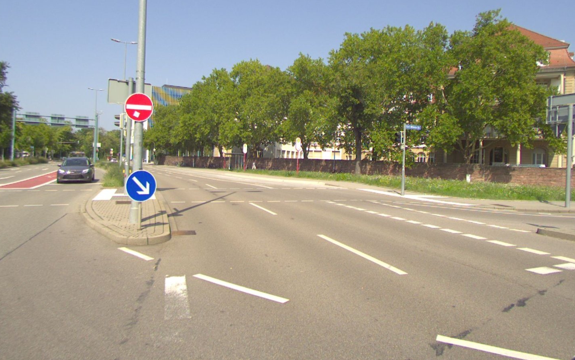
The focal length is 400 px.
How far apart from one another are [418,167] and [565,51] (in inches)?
1016

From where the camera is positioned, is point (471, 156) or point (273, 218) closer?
point (273, 218)

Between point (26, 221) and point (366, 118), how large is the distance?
28931 millimetres

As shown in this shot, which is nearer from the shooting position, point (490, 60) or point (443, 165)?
point (490, 60)

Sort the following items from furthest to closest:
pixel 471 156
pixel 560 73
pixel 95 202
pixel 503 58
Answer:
1. pixel 560 73
2. pixel 471 156
3. pixel 503 58
4. pixel 95 202

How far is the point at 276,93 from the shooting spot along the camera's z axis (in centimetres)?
5536

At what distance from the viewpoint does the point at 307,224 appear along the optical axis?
931cm

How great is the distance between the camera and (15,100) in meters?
62.9

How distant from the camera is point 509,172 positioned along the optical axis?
1799 inches

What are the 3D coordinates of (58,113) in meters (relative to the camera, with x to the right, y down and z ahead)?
(-33.94, -9.46, 56.91)

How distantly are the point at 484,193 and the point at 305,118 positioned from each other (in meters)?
35.8

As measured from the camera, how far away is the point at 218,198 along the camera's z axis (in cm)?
1489

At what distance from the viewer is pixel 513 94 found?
41377 millimetres

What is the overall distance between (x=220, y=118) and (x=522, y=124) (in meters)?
41.4

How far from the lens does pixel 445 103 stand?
5274 centimetres

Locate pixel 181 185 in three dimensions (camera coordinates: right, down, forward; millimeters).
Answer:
(-5537, 282, 20575)

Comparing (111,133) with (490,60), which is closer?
(111,133)

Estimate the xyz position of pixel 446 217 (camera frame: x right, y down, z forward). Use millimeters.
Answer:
(4262, 964, 11011)

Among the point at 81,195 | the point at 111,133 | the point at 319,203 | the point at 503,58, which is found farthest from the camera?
the point at 503,58

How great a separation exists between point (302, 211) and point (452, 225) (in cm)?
393

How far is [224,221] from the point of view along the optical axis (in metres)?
9.47

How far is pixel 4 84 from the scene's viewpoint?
65.1 meters

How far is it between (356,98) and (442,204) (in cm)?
1824
